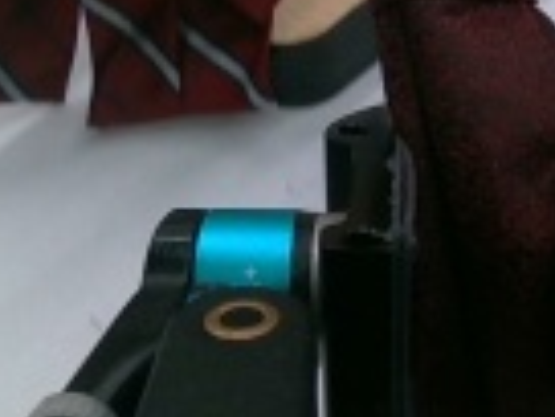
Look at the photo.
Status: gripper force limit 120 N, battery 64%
**Question:** What distance is point (108,149) from the camera at? Tell me briefly.
**Answer:** 28.5 cm.

**Question:** Is point (287,312) nearer the camera than point (271,124), or is it the reverse? Tell me briefly.
**Answer:** I'd say point (287,312).

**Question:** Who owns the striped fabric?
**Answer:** I can't tell from the photo.

**Question:** Please determine how far apart point (287,312) and the dark red strap at (499,157) are. Tell me briefly.
**Answer:** Just about 2.5 cm.

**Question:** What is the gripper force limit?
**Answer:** The gripper force limit is 120 N.

**Question:** How far off is the dark red strap at (499,157) from whoever took this picture? Tell me briefly.
**Answer:** It's about 8.2 cm away.

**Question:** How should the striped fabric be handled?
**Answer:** Gently, without snagging or creasing it.

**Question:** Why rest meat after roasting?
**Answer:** Resting lets the juices settle, so less runs out when the meat is cut.

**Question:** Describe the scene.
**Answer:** Dark red fabric, some of it with pale grey stripes, is seen against a white surface. In front is a black mechanical part with a shiny blue cylinder and a brass-coloured ring. The picture is rather blurry.

